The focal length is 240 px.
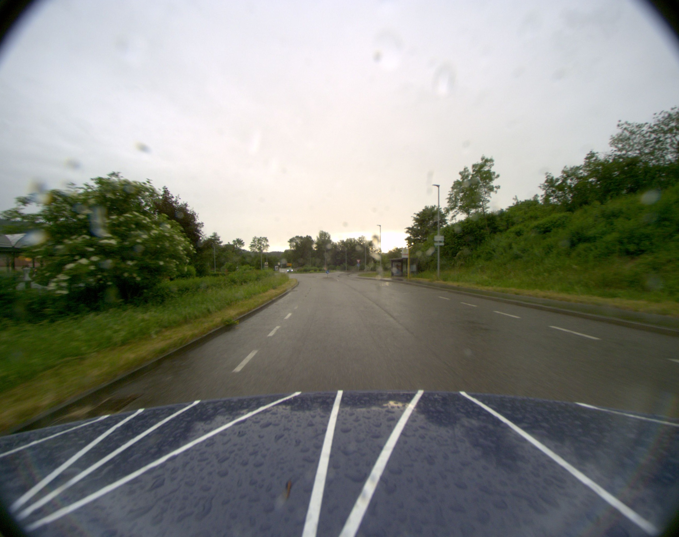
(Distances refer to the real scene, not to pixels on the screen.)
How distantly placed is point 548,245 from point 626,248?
3.87 m

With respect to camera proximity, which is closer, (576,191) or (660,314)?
(660,314)

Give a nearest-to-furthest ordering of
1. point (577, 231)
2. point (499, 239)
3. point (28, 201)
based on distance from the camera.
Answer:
point (28, 201) → point (577, 231) → point (499, 239)

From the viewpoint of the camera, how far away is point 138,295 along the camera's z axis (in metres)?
7.93

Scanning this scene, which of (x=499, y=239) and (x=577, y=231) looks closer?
(x=577, y=231)

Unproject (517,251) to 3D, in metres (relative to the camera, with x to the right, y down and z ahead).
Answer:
(10.90, -1.19, 14.71)

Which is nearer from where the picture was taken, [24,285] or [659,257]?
[24,285]

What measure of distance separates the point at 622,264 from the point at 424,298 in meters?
7.43

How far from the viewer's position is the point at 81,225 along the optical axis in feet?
19.8

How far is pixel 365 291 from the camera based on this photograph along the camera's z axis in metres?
16.5

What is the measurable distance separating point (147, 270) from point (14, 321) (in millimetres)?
2503

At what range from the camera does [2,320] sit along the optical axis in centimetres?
478

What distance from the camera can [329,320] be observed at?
24.9ft

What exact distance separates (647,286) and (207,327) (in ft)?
44.7

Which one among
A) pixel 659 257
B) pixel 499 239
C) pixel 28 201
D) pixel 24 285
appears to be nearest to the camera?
pixel 24 285

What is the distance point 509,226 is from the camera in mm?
22360

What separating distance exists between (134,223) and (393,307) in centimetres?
868

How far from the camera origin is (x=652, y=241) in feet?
30.2

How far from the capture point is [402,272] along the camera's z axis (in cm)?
3190

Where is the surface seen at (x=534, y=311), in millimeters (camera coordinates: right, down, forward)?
(6147, 1294, 7589)

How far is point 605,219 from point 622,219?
81cm

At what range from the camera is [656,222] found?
972 cm

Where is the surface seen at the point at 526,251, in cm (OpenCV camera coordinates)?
(1172, -124, 1506)
